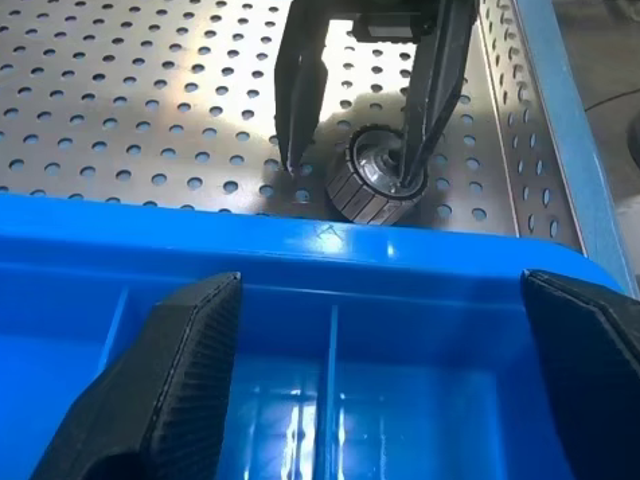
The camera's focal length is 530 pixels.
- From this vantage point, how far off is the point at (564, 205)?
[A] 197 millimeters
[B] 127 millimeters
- [A] 197 millimeters
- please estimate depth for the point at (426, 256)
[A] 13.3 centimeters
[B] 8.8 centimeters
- [A] 13.3 centimeters
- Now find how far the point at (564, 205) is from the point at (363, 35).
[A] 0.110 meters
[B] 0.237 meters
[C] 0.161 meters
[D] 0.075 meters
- [A] 0.110 meters
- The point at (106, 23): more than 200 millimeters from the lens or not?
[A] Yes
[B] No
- [A] Yes
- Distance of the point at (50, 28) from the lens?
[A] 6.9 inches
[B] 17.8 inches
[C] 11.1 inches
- [C] 11.1 inches
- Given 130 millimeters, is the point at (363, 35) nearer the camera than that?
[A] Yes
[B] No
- [B] No
